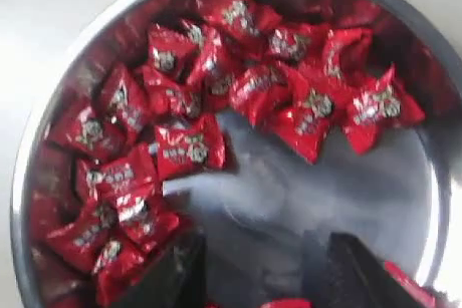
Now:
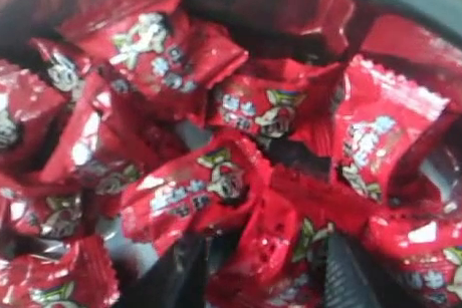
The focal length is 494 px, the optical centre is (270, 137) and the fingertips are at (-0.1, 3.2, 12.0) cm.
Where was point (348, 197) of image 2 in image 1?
[329, 80]
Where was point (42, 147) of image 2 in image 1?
[184, 71]
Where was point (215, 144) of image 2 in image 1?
[269, 63]
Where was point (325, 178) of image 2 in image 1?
[320, 76]
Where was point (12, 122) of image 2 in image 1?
[173, 57]
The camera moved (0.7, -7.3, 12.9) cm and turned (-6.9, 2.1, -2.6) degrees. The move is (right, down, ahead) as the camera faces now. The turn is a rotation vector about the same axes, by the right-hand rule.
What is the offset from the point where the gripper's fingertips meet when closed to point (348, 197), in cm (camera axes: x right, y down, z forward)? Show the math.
Match in image 1: (329, 80)
Lens distortion: small
With the camera's turn undone = (329, 80) rotated by (6.9, -2.1, 2.6) degrees = (316, 21)
Disparity in y = 21 - 197 = -176 px
Pixels from centre = 21 - 137 = -116 px
Depth = (focal length * move down - pixels from centre * move ahead) / disparity = (494 * (-7.3) - (-116) * 12.9) / (-176) = (-3606.2 - (-1496.4)) / (-176) = -2109.8 / (-176) = 12.0 cm
Right of the camera = (x - centre x) * depth / focal length = (348 - 270) * 12.0 / 494 = 1.9 cm
Down from the camera = (y - centre y) * depth / focal length = (197 - 137) * 12.0 / 494 = 1.5 cm
Offset = (right, down, depth) - fingertips = (1.9, 1.5, 12.0) - (-0.1, 3.2, 12.0) = (2.0, -1.7, 0.0) cm
Is that point where the fingertips would close? maybe
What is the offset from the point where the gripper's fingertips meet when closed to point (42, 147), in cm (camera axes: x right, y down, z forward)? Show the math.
Match in image 1: (184, 71)
Lens distortion: small
With the camera's turn undone = (184, 71) rotated by (6.9, -2.1, 2.6) degrees = (167, 4)
Disparity in y = 4 - 147 = -143 px
Pixels from centre = 4 - 137 = -133 px
Depth = (focal length * move down - pixels from centre * move ahead) / disparity = (494 * (-7.3) - (-133) * 12.9) / (-143) = (-3606.2 - (-1715.7)) / (-143) = -1890.5 / (-143) = 13.2 cm
Right of the camera = (x - centre x) * depth / focal length = (42 - 270) * 13.2 / 494 = -6.1 cm
Down from the camera = (y - centre y) * depth / focal length = (147 - 137) * 13.2 / 494 = 0.3 cm
Offset = (right, down, depth) - fingertips = (-6.1, 0.3, 13.2) - (-0.1, 3.2, 12.0) = (-6.0, -2.9, 1.2) cm
Is that point where the fingertips would close? no
